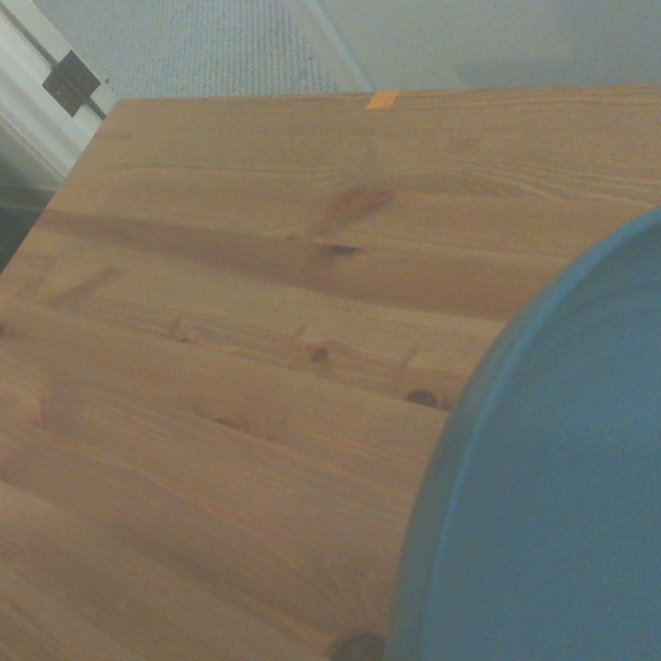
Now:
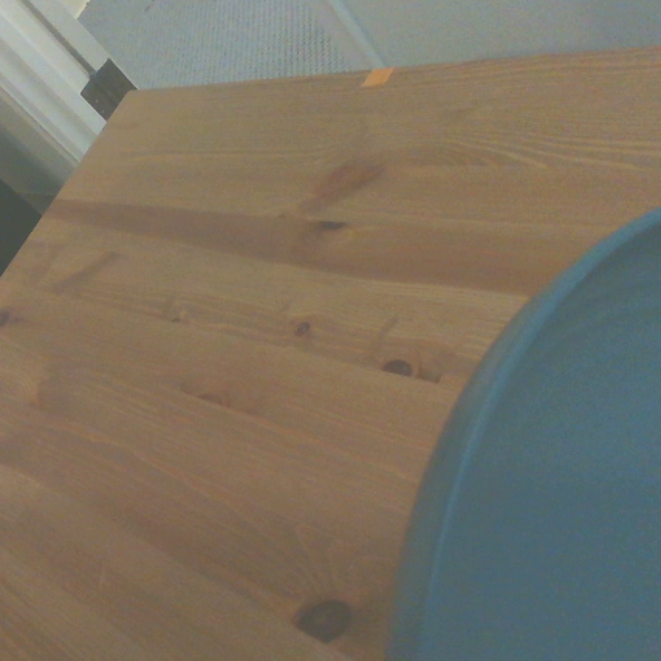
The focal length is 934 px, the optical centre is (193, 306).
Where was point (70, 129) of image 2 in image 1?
[32, 121]
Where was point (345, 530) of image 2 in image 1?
[377, 562]
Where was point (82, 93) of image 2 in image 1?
[44, 85]
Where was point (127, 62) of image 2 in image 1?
[84, 51]
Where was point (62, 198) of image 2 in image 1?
[54, 208]
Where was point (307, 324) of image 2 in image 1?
[324, 350]
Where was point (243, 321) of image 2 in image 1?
[256, 344]
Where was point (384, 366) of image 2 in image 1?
[408, 396]
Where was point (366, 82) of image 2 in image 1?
[370, 105]
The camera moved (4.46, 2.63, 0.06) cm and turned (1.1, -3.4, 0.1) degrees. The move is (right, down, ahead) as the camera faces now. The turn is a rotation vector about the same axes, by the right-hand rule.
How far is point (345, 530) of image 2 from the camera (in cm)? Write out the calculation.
In image 1: (377, 562)
Lens distortion: small
Without the rotation = (377, 562) rotated by (-1.1, 3.4, -0.1) degrees = (437, 585)
Shift in x = 437 - 345 = 92 px
Pixels from centre = 437 - 193 = 244 px
Depth = (focal length * move right - pixels from centre * move ahead) / shift = (934 * 4.46 - 244 * 0.06) / 92 = (4165.64 - 14.64) / 92 = 4151 / 92 = 45.1 cm
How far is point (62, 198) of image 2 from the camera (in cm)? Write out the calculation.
In image 1: (54, 208)
Lens distortion: small
Without the rotation = (54, 208) rotated by (-1.1, 3.4, -0.1) degrees = (110, 227)
Shift in x = 110 - 62 = 48 px
Pixels from centre = 110 - 193 = -83 px
Depth = (focal length * move right - pixels from centre * move ahead) / shift = (934 * 4.46 - (-83) * 0.06) / 48 = (4165.64 - (-4.98)) / 48 = 4170.62 / 48 = 86.9 cm
